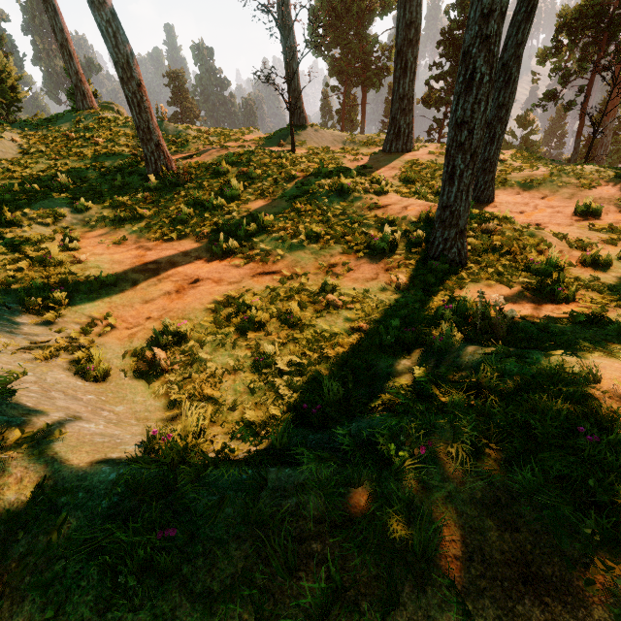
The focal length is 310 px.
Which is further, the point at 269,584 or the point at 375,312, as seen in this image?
the point at 375,312

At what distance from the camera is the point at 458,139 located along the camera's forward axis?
18.2 feet

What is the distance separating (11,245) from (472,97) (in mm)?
9940

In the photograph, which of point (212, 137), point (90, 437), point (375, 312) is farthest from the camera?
point (212, 137)

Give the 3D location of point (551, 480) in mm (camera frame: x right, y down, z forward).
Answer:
(1646, 1162, 2119)

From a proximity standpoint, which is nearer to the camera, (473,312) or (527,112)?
(473,312)

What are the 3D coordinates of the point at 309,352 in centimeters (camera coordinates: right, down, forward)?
(-2, 64, 473)

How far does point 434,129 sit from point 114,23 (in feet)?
126

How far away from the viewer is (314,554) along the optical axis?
1640 mm

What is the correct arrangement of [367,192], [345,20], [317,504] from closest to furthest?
[317,504]
[367,192]
[345,20]

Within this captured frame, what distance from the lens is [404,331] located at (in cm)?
473

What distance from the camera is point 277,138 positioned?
1727 centimetres

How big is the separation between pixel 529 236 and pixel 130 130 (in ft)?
63.4

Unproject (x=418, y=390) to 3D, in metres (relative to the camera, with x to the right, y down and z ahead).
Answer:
(1.15, 0.85, 3.30)

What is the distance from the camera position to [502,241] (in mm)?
7109

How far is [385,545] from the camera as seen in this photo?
173cm

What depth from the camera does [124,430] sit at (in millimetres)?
3256

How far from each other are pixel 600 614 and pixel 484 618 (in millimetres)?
603

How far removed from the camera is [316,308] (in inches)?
231

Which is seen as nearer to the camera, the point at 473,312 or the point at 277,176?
the point at 473,312

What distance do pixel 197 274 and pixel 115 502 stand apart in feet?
18.9

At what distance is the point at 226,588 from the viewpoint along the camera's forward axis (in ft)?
4.99

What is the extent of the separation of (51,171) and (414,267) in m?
13.8
